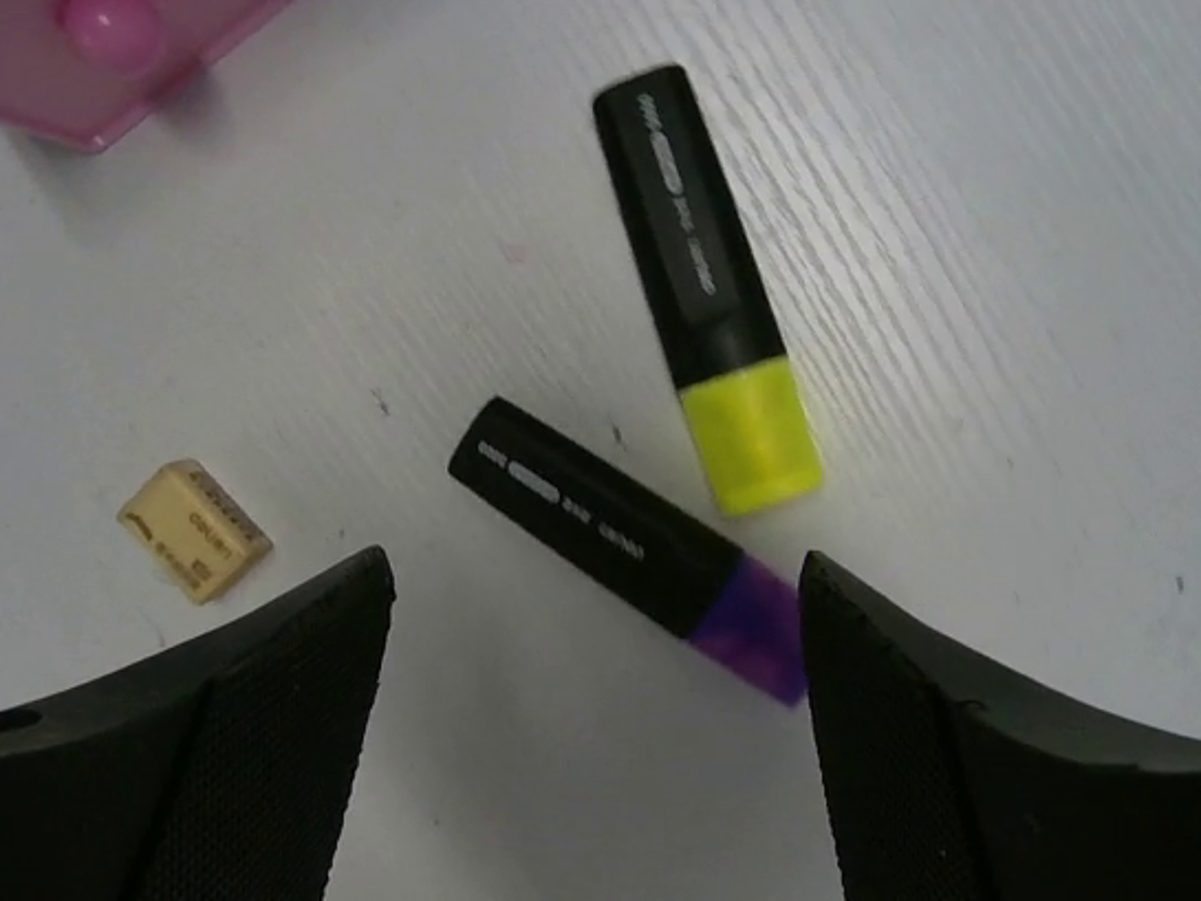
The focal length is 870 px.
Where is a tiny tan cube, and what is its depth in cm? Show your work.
Pixel: (203, 540)
Edge pixels: (150, 481), (237, 577)
Size in pixels = sqrt((237 - 150)^2 + (577 - 481)^2) = 130 px
True size ≈ 3.3 cm
Depth = focal length * true size / size in pixels = 870 * 3.3 / 130 = 22.1 cm
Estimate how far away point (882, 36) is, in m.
0.203
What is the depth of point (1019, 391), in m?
0.210
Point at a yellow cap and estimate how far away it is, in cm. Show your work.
Pixel: (748, 424)
Edge pixels: (731, 372), (775, 503)
Size in pixels = sqrt((775 - 731)^2 + (503 - 372)^2) = 138 px
True size ≈ 3.3 cm
Depth = focal length * true size / size in pixels = 870 * 3.3 / 138 = 20.8 cm
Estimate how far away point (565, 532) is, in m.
0.211
